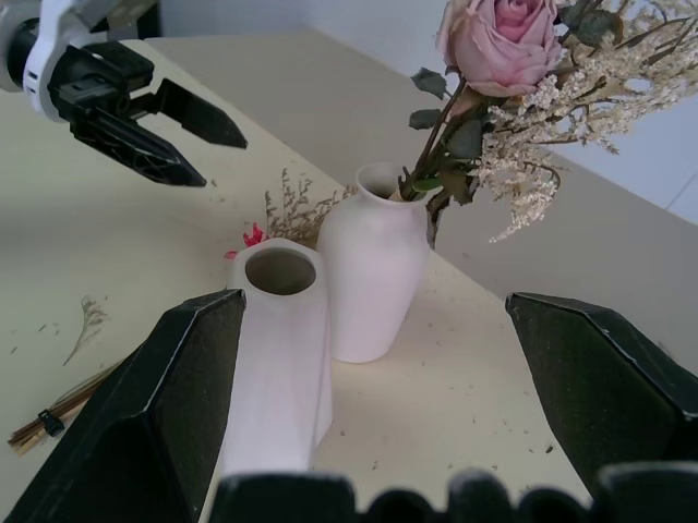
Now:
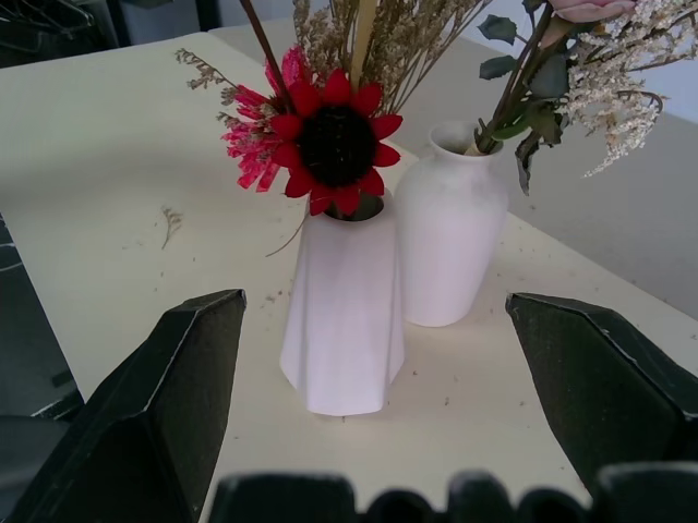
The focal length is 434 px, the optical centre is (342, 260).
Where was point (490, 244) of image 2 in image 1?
[411, 286]
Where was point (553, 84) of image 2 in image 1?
[468, 146]
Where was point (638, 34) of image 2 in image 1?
[540, 116]
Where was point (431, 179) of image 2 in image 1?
[356, 221]
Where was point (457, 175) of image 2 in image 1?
[381, 220]
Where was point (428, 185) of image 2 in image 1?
[353, 227]
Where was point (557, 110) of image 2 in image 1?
[469, 172]
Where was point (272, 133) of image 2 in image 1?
moved
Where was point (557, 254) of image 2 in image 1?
[478, 290]
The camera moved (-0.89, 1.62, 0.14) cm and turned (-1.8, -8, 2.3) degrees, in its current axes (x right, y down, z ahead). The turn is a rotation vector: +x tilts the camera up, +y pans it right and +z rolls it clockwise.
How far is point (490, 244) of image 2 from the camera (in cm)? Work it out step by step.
In image 1: (411, 286)
Lens distortion: small
With the camera's turn undone = (411, 286) rotated by (1.8, 8, -2.3) degrees = (476, 269)
Disparity in y = 269 - 244 = 25 px
Pixels from centre = 269 - 260 = 9 px
Depth = (focal length * move down - pixels from centre * move ahead) / disparity = (434 * 1.62 - 9 * 0.14) / 25 = (703.08 - 1.26) / 25 = 701.82 / 25 = 28.1 cm
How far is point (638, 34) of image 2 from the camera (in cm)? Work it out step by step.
In image 1: (540, 116)
Lens distortion: small
With the camera's turn undone = (540, 116) rotated by (1.8, 8, -2.3) degrees = (615, 79)
Disparity in y = 79 - 34 = 45 px
Pixels from centre = 79 - 260 = -181 px
Depth = (focal length * move down - pixels from centre * move ahead) / disparity = (434 * 1.62 - (-181) * 0.14) / 45 = (703.08 - (-25.34)) / 45 = 728.42 / 45 = 16.2 cm
